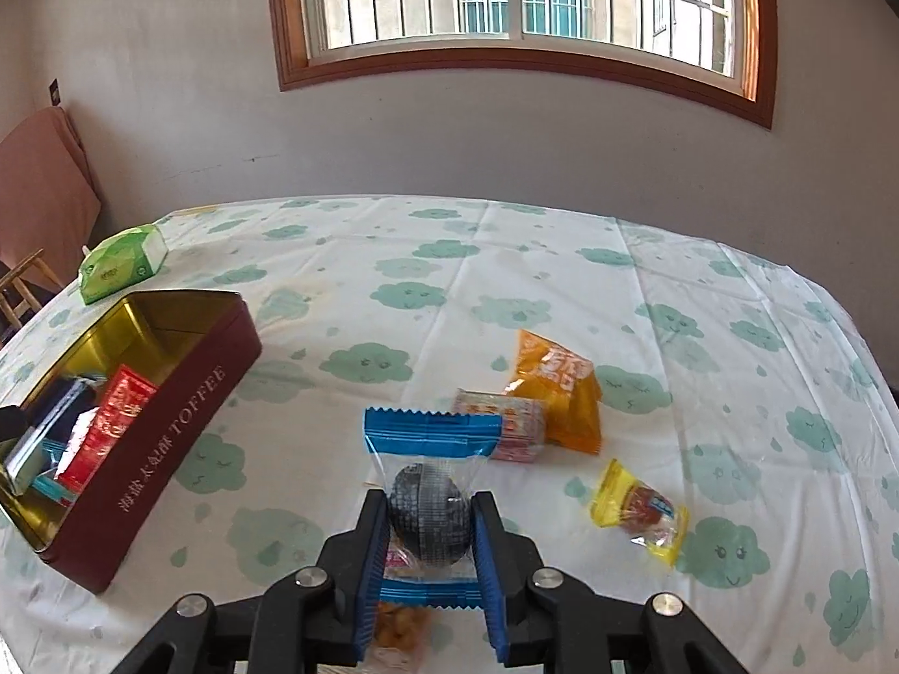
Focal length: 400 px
To grab the yellow candy packet located at (656,524) from the side while staying clear of the dark round snack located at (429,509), approach from its right or left side, camera's view? right
If the photo were rotated 180 degrees, which side of the yellow candy packet located at (656,524) would the dark round snack be on, left or right? right
Moving straight from the camera at a steady speed, which of the yellow candy packet located at (656,524) or the dark round snack would be reached later? the yellow candy packet
A rangefinder aimed at the yellow candy packet located at (656,524) accidentally measured the dark round snack instead. Is the resulting reading for the yellow candy packet located at (656,524) too high or too low? too low
